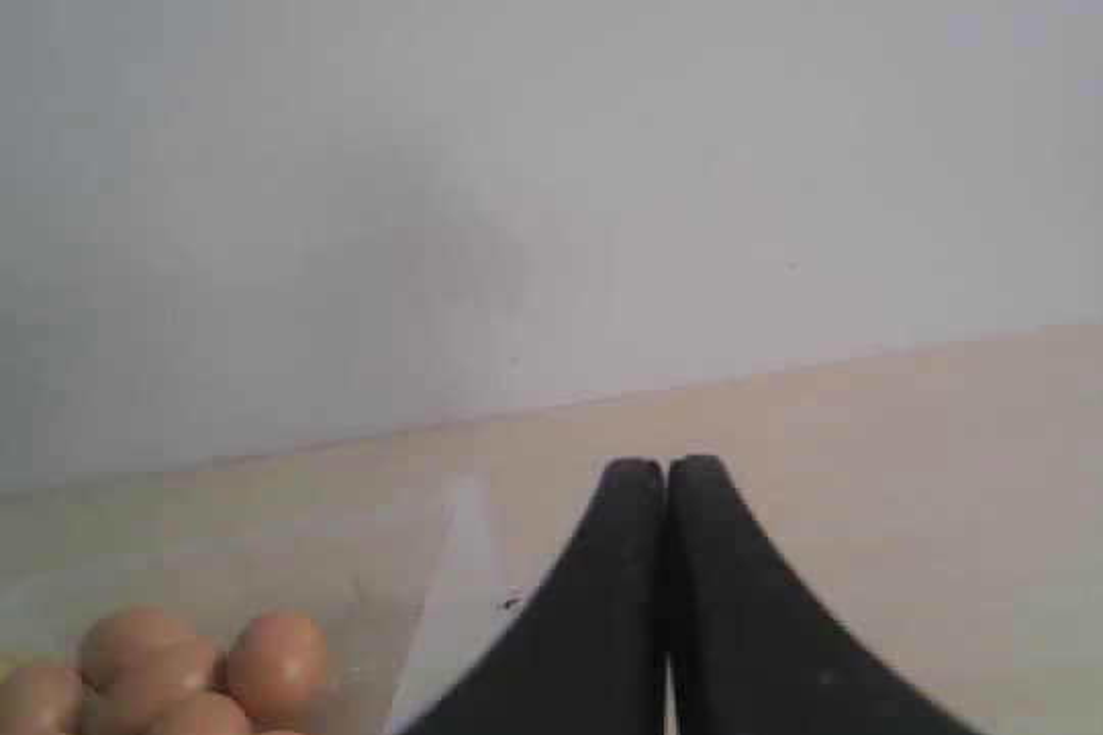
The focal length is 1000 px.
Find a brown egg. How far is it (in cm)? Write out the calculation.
Pixel: (278, 654)
Edges: (245, 631), (311, 698)
Span in pixels = √((311 − 245)² + (698 − 631)²) = 94 px
True span ≈ 4.1 cm
Depth = focal length × true span ÷ span in pixels = 1000 × 4.1 ÷ 94 = 43.6 cm
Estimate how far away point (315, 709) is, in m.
0.462
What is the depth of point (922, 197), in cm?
68.2
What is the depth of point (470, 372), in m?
0.719
